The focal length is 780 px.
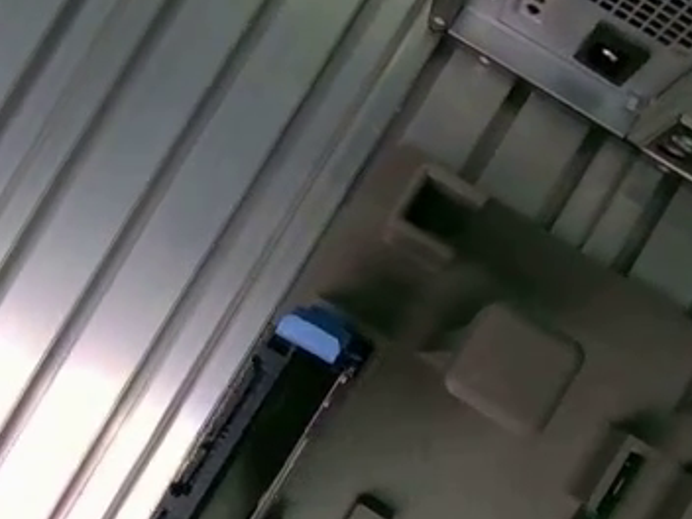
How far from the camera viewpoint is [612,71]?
0.327 metres

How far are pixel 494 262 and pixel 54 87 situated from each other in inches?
8.56

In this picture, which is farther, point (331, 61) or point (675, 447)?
point (331, 61)

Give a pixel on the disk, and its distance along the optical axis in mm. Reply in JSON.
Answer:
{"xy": [242, 447], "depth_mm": 193}

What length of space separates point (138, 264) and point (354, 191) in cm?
10.4

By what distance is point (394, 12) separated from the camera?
0.364 metres

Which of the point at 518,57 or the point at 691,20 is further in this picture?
the point at 518,57

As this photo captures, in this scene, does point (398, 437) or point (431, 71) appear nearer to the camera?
point (398, 437)

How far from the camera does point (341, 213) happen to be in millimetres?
354

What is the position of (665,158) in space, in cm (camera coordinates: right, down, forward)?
(13.8, -4.3, 33.9)

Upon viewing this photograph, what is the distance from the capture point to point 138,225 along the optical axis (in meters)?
0.357

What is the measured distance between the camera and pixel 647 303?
1.124ft

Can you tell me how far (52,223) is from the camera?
35.8 centimetres

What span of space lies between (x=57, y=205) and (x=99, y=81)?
60 mm

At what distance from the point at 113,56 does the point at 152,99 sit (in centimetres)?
2.8

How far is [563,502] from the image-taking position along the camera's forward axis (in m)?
0.333

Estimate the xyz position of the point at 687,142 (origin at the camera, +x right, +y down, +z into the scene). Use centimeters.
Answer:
(13.8, -4.7, 31.8)

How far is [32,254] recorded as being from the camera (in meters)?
0.357
